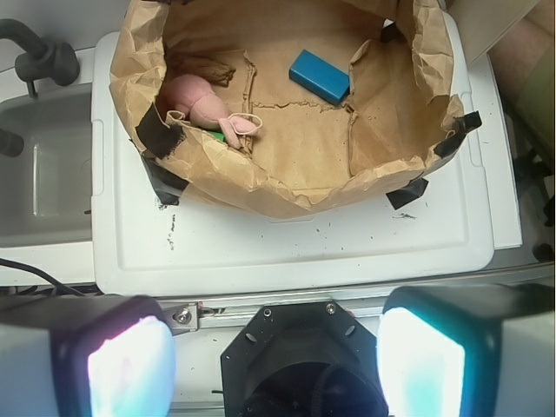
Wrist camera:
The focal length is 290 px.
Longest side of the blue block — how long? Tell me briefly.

Probably 6.4 cm.

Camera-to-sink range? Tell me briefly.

38.3 cm.

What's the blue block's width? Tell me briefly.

roughly 3.4 cm

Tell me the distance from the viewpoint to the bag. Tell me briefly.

About 16.9 cm from the camera.

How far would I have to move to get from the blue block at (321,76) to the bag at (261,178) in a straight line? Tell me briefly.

roughly 17.6 cm

